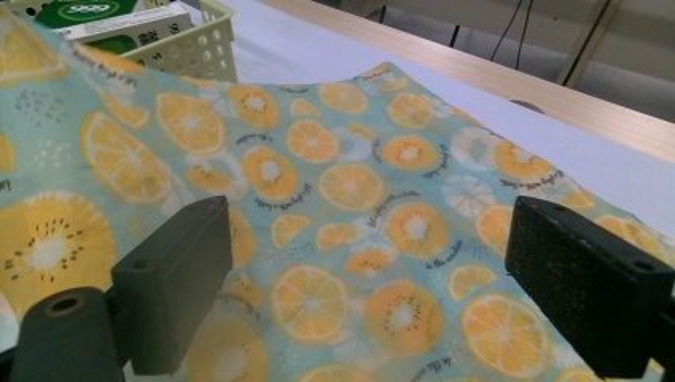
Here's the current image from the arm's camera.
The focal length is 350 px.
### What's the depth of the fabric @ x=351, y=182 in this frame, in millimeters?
282

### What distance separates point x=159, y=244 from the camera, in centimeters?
7.2

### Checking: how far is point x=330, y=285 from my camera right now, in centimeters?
22.1

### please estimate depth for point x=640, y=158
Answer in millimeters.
294

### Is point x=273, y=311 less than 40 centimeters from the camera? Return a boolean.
True

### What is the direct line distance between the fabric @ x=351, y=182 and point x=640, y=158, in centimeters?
24.9

